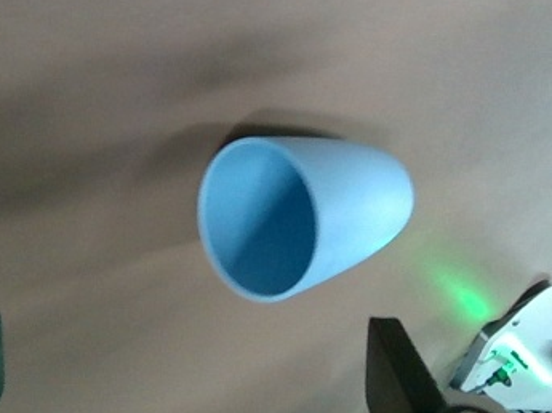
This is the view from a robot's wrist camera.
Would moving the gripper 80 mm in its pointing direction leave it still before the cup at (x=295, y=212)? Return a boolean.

True

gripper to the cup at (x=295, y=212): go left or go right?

right

